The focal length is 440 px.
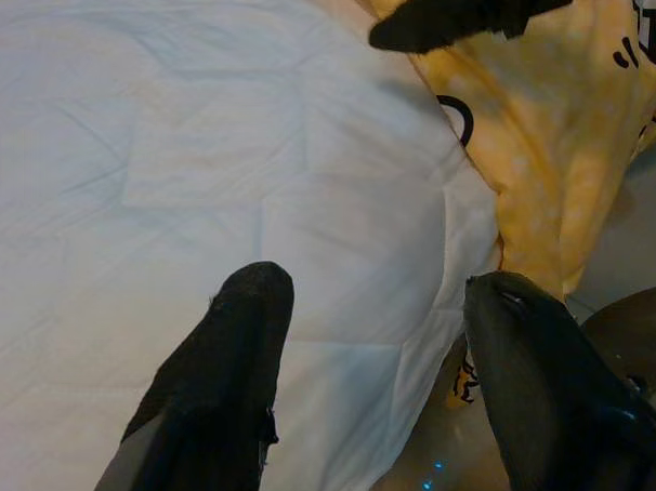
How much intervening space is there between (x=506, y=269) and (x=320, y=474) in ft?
0.613

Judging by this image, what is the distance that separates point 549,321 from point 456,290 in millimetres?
226

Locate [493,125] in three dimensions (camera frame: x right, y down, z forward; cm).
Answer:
(10.8, -7.8, 28.7)

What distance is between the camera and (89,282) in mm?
253

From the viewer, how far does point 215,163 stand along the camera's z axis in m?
0.282

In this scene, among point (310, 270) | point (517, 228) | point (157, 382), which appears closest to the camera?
point (157, 382)

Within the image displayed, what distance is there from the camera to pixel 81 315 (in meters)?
0.245

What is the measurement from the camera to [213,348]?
7.0cm

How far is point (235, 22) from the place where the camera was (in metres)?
0.338

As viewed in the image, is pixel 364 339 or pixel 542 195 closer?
pixel 364 339

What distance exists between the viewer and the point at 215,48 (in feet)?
1.075

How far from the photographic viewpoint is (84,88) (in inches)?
12.71

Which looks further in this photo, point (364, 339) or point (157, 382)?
point (364, 339)

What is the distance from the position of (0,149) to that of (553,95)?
1.239 feet

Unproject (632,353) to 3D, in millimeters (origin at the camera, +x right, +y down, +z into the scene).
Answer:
(300, 106, 425)

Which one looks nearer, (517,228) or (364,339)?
(364,339)

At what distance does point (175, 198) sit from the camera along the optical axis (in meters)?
0.273

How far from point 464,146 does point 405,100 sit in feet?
0.164

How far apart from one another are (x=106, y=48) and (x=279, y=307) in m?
0.336

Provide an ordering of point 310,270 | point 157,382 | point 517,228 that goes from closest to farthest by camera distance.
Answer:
1. point 157,382
2. point 310,270
3. point 517,228

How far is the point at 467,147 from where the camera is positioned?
28.7 centimetres

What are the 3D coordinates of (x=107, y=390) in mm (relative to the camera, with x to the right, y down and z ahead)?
(-112, 75, 227)

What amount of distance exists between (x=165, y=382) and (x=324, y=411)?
7.48 inches
